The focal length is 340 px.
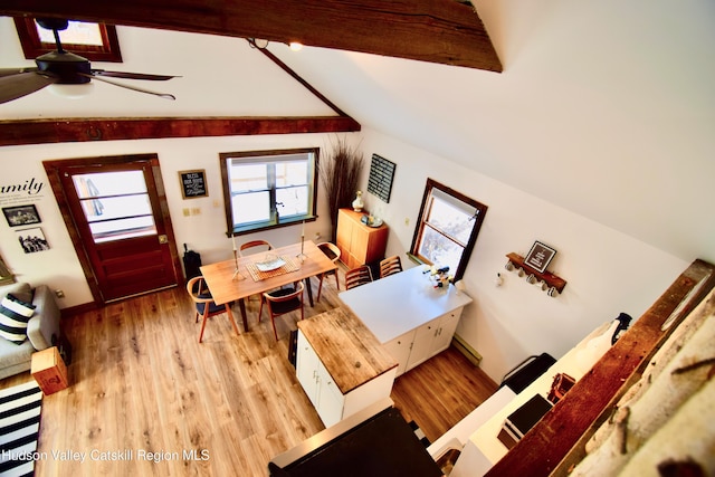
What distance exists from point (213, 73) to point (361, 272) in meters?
3.01

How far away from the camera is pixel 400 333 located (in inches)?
136

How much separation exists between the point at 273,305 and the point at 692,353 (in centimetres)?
423

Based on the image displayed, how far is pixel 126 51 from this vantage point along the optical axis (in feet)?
11.0

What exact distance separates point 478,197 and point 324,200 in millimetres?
2771

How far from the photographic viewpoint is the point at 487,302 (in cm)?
396

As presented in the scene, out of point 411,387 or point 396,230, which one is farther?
point 396,230

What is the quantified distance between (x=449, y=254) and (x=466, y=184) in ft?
3.12

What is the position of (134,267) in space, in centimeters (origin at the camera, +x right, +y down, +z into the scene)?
(-300, 39, 452)

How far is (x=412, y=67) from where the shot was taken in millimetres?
2238

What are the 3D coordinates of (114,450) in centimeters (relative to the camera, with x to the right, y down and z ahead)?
(-219, 191, 302)

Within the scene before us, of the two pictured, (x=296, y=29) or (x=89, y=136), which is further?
(x=89, y=136)

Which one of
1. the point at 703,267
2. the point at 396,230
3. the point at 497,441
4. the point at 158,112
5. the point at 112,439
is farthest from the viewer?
the point at 396,230

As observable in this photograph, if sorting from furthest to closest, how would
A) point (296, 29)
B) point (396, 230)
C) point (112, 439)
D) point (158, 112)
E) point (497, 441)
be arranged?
point (396, 230), point (158, 112), point (112, 439), point (497, 441), point (296, 29)

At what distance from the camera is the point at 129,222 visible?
4266 mm

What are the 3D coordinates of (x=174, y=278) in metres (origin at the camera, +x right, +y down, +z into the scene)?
(-2.66, 0.59, 4.89)

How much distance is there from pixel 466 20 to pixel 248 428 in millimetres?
3707

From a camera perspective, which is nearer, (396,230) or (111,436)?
(111,436)

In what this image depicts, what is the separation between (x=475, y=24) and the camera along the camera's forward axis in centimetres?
155

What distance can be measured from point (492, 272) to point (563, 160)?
6.29 ft

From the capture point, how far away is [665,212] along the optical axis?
2006 millimetres

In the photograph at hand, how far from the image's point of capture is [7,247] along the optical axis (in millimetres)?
3645

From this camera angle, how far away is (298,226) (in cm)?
567
